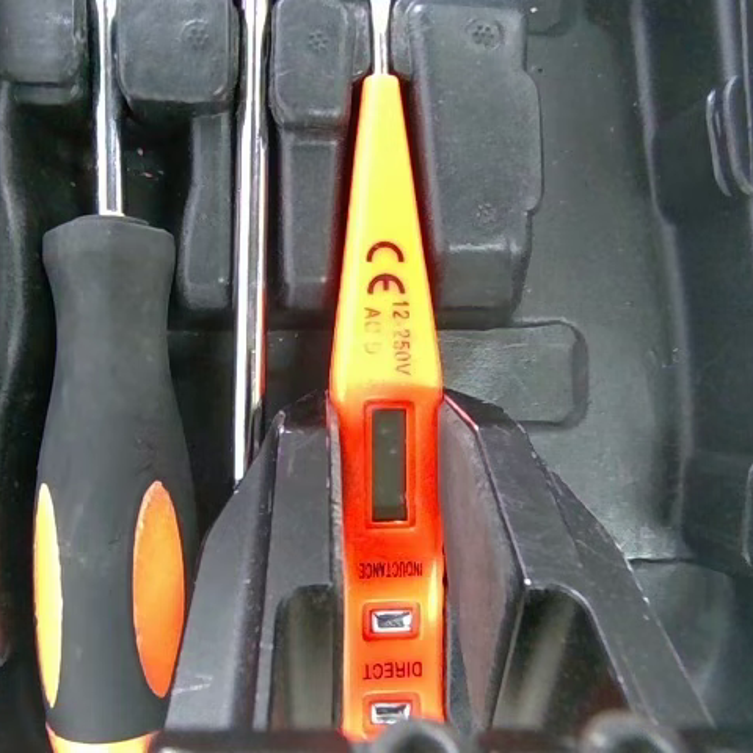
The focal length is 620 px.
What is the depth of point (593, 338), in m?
0.115
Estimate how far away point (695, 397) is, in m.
0.113
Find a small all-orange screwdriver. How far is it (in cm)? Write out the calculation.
Location: (374, 316)
Endpoints: (329, 370), (439, 369)
Size in the image = sqrt((439 - 329)^2 + (370 - 369)^2) = 110 px
Real size ≈ 1.6 cm
Distance = focal length * real size / size in the image = 620 * 1.6 / 110 = 9.0 cm
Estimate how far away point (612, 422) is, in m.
0.115
